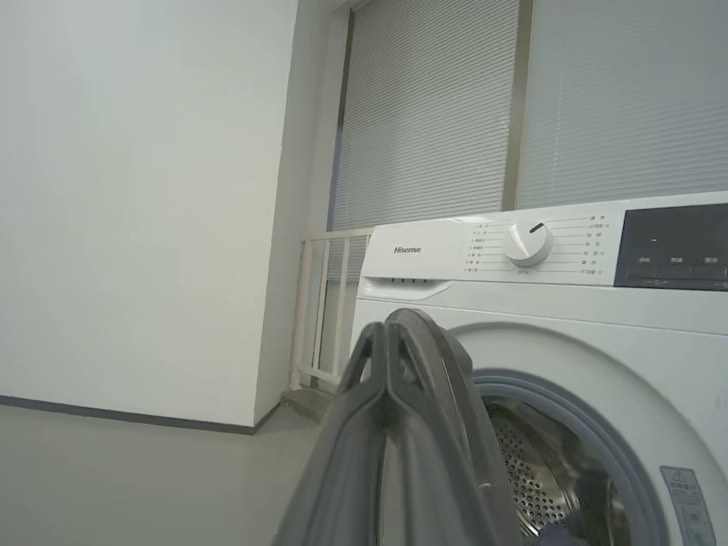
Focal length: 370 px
(1) Measure the straight-line distance from the surface at [299, 282] to the plain white wall near [101, 190]. Use m. Just the number.
Solution: 0.9
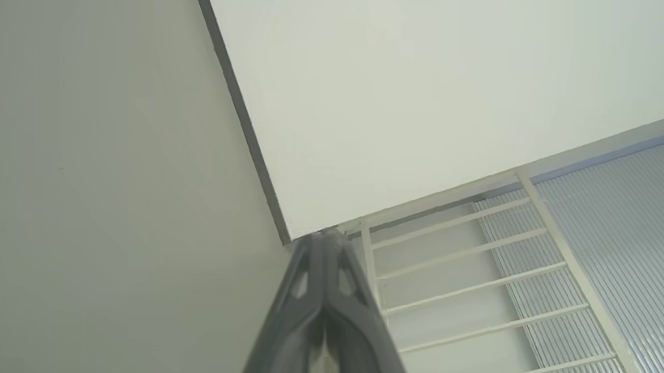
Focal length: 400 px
(2) Measure the straight-line distance from the surface at [503, 331] to the surface at [536, 24]. Use m. Just the number.
Solution: 0.9
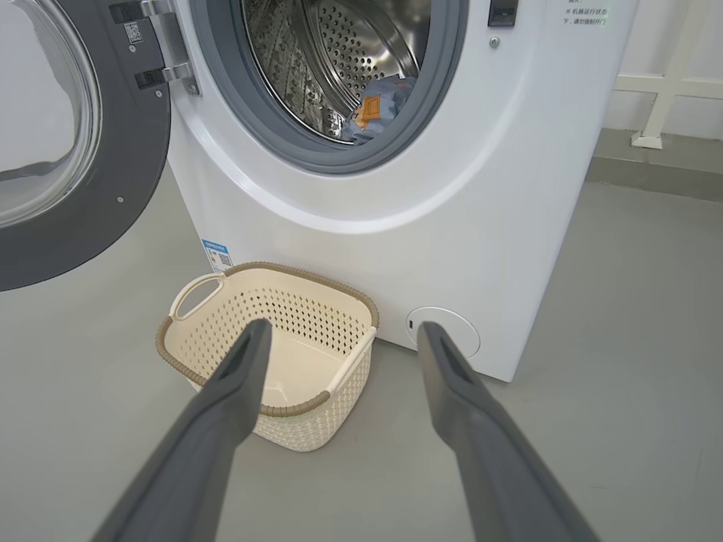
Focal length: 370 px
(3) Measure the straight-line distance from the cream railing near [701, 82] to the surface at [487, 135]. Use m. Just the number.
Solution: 0.8
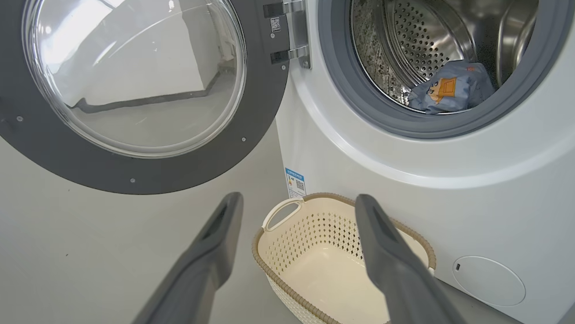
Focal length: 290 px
(4) Measure the straight-line distance from the basket near [325, 317] to the surface at [565, 98]. Use m. Just the number.
Solution: 0.4
